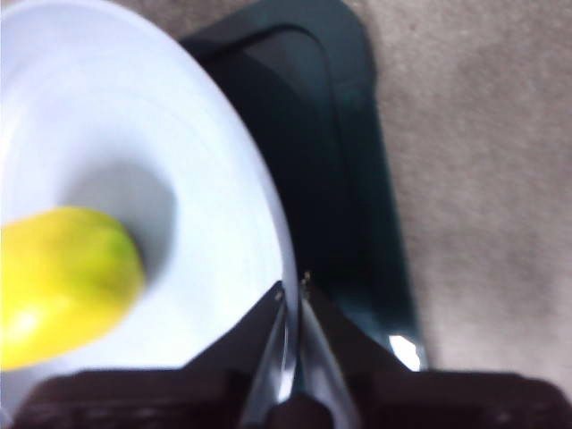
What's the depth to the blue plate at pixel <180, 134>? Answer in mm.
~146 mm
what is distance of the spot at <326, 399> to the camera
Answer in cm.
~9.2 cm
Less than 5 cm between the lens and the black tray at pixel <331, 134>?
No
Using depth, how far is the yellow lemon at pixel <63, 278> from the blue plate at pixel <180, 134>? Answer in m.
~0.061 m
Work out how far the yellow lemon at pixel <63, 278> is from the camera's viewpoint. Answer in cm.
~12.6 cm
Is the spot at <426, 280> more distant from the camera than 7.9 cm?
Yes
